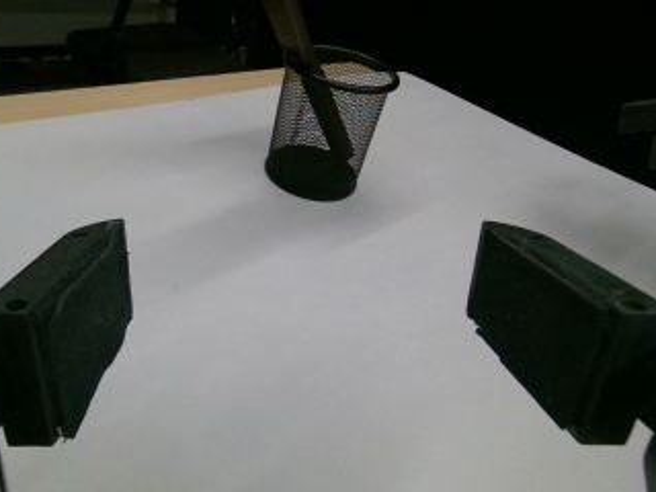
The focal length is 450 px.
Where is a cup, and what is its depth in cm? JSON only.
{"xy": [329, 124], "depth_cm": 32.7}
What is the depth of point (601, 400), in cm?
7.3
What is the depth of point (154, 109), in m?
0.44
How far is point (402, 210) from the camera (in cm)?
38.5
